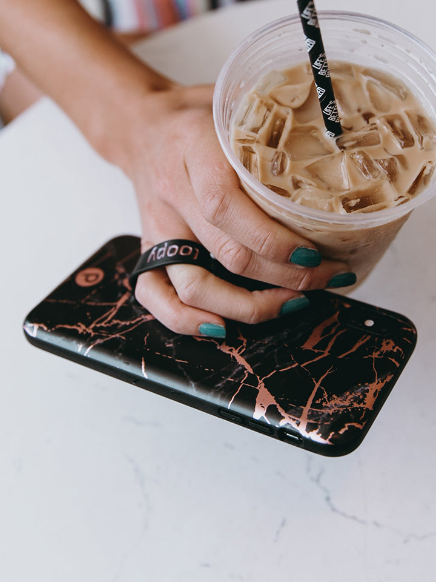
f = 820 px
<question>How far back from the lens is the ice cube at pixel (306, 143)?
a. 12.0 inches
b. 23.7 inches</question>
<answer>a. 12.0 inches</answer>
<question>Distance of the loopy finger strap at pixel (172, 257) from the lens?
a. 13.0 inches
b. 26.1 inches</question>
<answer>a. 13.0 inches</answer>
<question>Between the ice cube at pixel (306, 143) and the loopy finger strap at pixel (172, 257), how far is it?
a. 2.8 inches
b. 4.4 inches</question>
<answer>a. 2.8 inches</answer>
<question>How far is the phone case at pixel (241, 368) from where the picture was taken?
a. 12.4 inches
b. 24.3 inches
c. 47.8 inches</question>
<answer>a. 12.4 inches</answer>
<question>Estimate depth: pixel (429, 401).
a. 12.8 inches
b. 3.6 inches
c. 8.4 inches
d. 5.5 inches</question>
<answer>a. 12.8 inches</answer>
